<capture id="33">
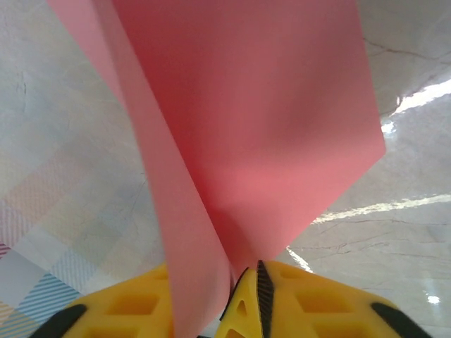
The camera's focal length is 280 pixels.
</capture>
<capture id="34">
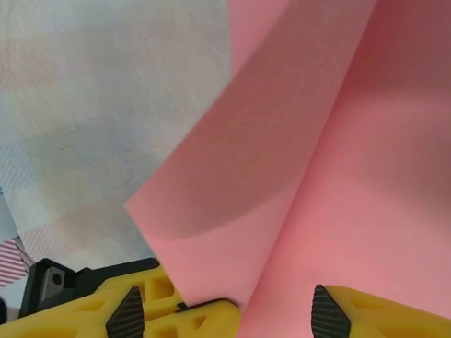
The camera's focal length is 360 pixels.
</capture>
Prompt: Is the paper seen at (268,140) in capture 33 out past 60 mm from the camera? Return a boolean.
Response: true

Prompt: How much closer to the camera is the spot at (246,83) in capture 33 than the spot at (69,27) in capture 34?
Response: 134 mm

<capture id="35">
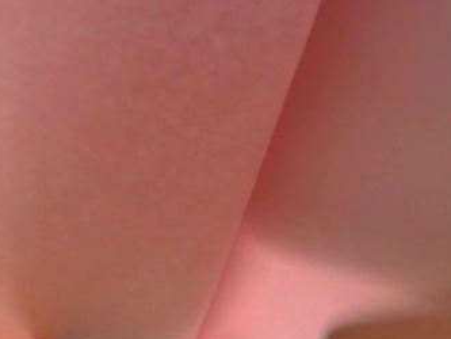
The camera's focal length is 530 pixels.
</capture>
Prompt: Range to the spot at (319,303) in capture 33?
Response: 70 mm

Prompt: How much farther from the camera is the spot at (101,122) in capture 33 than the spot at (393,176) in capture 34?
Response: 33 mm

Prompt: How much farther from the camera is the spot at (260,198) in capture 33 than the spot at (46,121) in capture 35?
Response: 36 mm

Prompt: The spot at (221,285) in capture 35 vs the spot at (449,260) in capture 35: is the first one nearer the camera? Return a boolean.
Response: false

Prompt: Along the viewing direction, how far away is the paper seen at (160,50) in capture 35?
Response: 76 mm

